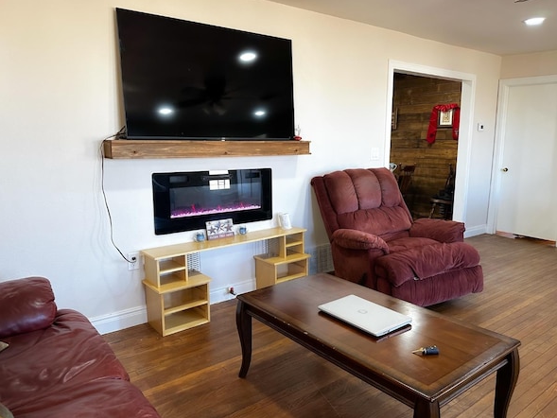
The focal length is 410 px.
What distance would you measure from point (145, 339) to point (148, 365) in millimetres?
349

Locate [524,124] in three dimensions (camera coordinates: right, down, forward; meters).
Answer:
(3.27, -1.13, 5.39)

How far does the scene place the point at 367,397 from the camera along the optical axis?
2123 mm

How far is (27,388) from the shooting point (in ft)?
4.82

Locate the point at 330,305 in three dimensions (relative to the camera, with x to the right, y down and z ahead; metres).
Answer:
(0.26, 0.48, 2.01)

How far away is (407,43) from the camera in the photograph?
4332 mm

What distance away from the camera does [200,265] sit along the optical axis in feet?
10.6

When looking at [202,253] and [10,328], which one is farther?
[202,253]

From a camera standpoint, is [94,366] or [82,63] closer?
[94,366]

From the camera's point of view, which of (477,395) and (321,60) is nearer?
(477,395)

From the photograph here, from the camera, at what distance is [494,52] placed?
5.18 m

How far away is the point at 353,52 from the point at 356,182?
4.20 feet

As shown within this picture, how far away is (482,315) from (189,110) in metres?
2.68

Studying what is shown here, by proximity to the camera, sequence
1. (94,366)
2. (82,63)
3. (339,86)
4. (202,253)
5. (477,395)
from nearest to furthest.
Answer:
(94,366)
(477,395)
(82,63)
(202,253)
(339,86)

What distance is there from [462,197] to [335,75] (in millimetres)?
2635

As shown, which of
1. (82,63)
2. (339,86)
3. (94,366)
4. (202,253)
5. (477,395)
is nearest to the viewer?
(94,366)

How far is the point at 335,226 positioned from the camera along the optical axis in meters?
3.52

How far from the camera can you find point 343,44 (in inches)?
151

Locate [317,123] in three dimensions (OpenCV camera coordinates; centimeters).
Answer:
(36, -79, 379)

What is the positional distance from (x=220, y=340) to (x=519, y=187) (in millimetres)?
4769

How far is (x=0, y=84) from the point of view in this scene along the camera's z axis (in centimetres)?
235

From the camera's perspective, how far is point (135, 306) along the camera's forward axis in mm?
2964

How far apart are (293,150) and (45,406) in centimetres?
256
